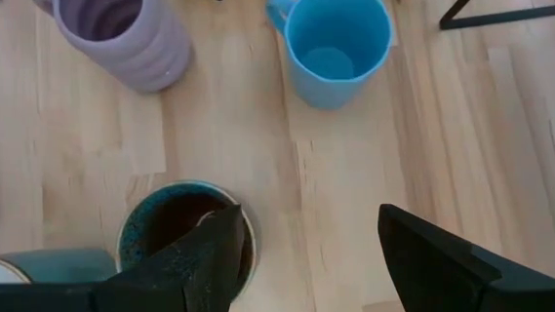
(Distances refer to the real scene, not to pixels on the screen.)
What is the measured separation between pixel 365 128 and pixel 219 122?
158 millimetres

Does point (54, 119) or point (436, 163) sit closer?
point (436, 163)

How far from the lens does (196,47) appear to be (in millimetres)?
365

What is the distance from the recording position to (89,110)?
1.176ft

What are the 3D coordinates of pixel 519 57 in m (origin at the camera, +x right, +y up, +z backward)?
(0.270, 0.111, -0.346)

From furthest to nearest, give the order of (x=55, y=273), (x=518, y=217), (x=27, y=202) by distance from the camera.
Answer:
(x=27, y=202)
(x=518, y=217)
(x=55, y=273)

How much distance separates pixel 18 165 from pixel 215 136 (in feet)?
0.724

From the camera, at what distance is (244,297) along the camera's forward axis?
32.1 cm

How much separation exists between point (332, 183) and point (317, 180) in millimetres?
16

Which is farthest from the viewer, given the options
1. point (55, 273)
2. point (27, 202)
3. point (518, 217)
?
point (27, 202)

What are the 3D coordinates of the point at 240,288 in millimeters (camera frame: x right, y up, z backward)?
(-25, -91, -217)

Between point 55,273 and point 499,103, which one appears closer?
point 55,273

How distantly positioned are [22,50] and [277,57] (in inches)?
11.66

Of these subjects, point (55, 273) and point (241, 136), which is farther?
point (241, 136)

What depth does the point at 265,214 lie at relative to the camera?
13.08 inches

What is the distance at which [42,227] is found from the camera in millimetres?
341

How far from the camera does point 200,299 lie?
6.7cm

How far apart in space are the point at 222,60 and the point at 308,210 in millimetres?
191

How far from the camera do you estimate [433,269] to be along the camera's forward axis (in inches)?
2.86

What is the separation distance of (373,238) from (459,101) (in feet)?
0.581

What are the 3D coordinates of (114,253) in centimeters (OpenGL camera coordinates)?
(-17.1, -10.3, -33.3)

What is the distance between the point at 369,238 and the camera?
324mm

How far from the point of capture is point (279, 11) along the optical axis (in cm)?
28.5
